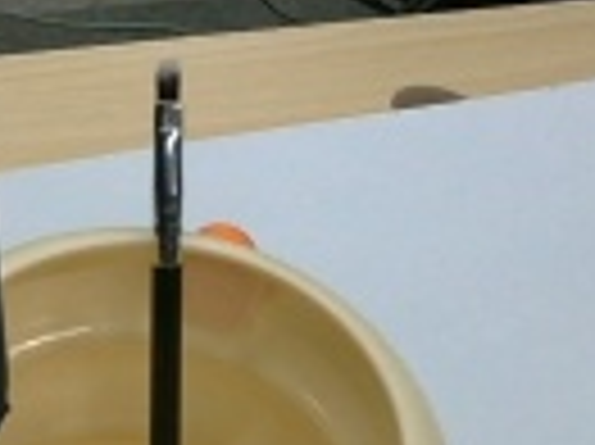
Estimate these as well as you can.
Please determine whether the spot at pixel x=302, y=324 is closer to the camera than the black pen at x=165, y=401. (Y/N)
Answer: N
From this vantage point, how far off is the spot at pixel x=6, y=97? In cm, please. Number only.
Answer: 40.5
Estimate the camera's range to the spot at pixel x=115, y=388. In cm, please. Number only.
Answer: 20.5
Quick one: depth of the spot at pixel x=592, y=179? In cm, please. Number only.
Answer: 42.0
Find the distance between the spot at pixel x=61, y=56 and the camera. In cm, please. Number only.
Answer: 43.7
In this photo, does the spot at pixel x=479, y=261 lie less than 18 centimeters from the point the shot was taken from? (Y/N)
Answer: N
